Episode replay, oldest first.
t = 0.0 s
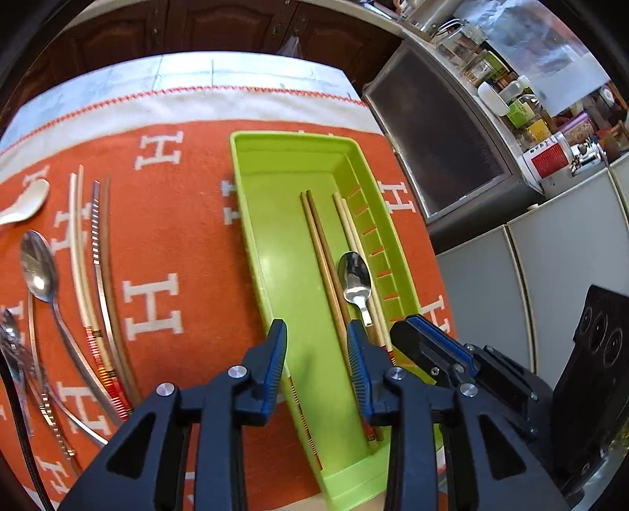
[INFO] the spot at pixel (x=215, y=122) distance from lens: 8 inches
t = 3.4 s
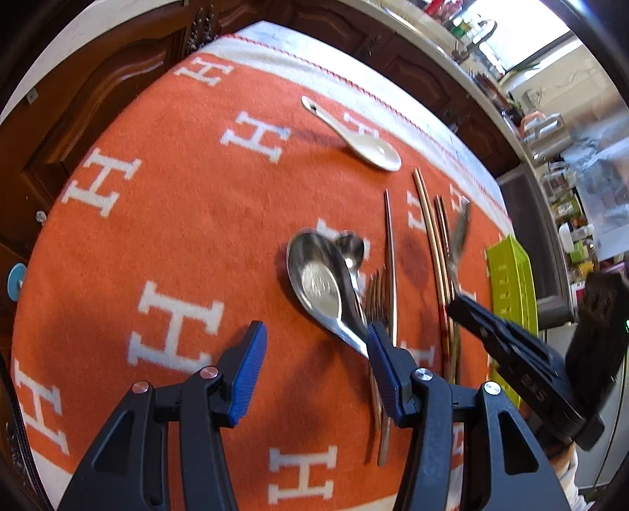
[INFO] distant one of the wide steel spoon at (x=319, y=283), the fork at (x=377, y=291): the fork
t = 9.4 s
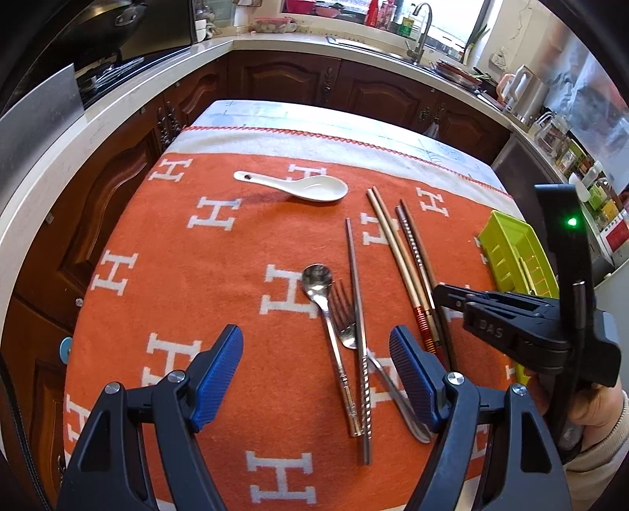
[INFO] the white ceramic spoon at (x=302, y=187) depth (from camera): 10 inches
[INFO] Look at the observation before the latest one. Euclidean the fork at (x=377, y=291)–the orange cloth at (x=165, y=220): 6 inches
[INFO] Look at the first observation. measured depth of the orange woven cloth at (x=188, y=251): 7 inches
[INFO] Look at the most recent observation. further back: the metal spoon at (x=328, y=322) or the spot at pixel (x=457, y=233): the spot at pixel (x=457, y=233)
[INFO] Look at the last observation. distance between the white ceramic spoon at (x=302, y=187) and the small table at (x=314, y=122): 8 inches
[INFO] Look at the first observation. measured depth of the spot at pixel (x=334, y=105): 11 inches
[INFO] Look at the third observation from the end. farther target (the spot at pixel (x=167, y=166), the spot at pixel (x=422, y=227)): the spot at pixel (x=422, y=227)
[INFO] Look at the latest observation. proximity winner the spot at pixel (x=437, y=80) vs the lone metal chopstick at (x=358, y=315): the lone metal chopstick at (x=358, y=315)
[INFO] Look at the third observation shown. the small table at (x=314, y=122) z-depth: 14 inches
